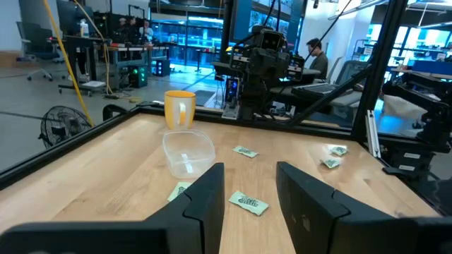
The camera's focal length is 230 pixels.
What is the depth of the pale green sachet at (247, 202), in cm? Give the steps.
Physical size ≈ 5.9 cm
Edge pixels: (232, 195), (264, 210)
Size in the image = √((264 − 232)² + (210 − 195)²) = 35 px
Distance = focal length × physical size ÷ size in the image = 230 × 5.9 ÷ 35 = 38.8 cm
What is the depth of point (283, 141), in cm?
65.8
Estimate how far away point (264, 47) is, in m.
0.57
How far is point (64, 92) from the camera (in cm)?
373.7
